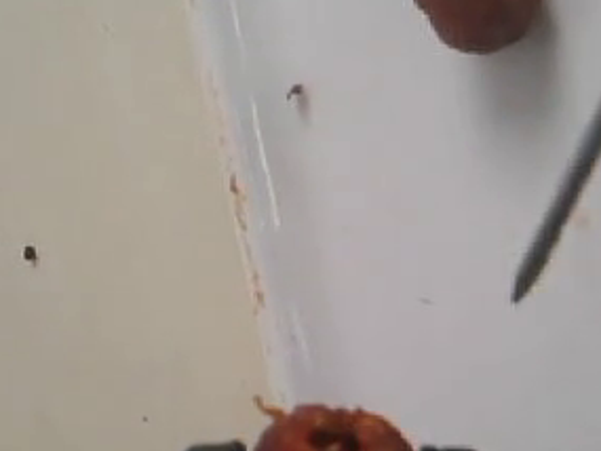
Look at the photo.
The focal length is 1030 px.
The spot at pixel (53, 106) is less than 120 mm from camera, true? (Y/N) N
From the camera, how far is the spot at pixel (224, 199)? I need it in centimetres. 24.6 cm
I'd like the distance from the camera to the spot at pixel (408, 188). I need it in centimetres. 20.9 cm
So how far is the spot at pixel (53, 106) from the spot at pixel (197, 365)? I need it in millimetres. 79 mm
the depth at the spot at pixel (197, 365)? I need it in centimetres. 26.7 cm
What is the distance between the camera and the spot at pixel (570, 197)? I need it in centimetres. 18.7 cm
